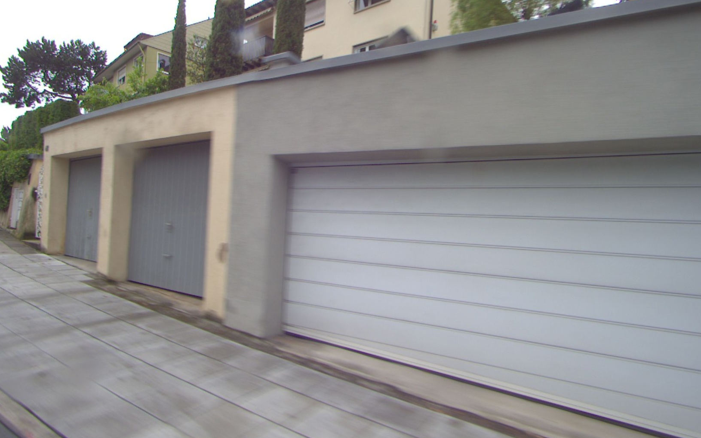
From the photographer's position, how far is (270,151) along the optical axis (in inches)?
190

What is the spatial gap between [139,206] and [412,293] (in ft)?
16.4

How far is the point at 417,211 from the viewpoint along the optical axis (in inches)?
171

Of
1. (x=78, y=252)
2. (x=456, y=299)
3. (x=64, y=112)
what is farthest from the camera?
(x=64, y=112)

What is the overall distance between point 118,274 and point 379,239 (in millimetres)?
4899

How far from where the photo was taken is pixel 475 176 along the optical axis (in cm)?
412

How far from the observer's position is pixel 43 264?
773cm

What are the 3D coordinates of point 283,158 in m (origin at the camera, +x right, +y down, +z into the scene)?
(-0.77, -0.67, 4.85)

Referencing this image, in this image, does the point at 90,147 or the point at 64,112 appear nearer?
the point at 90,147

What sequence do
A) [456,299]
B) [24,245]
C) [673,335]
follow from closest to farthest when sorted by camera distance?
[673,335] < [456,299] < [24,245]

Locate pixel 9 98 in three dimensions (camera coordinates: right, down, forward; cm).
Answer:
(-3226, -1101, 3910)

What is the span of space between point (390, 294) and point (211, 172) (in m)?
3.02

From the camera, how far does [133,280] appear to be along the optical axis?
6.97m

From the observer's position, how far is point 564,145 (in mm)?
3480

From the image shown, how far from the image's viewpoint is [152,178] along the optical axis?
6.72m

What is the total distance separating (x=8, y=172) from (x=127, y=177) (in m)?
6.04

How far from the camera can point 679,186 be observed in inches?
133

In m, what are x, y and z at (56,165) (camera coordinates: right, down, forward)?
(-6.22, -1.10, 8.73)

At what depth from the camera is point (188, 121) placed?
18.6 feet

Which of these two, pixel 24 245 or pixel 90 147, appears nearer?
pixel 90 147

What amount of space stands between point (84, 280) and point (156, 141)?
2632 millimetres

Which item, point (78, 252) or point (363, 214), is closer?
point (363, 214)

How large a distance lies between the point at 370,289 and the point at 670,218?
264cm
